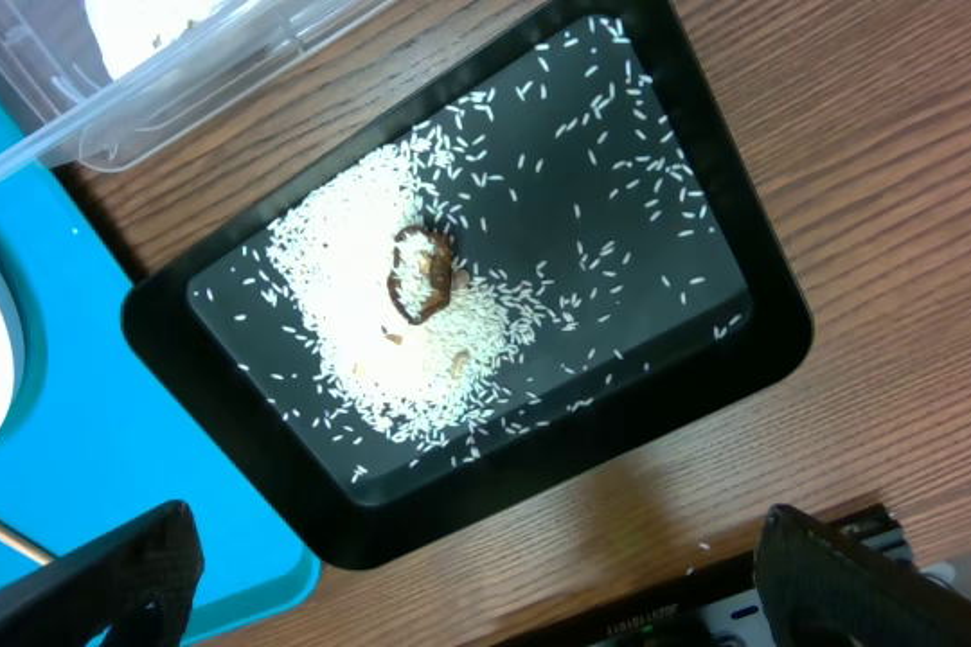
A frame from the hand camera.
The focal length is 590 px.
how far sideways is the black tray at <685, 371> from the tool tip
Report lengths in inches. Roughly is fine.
4 in right

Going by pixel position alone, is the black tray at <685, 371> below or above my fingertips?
above

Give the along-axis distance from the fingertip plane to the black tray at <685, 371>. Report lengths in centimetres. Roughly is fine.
19 cm

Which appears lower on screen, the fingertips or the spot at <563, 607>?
the spot at <563, 607>

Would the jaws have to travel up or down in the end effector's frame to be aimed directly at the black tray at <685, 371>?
down

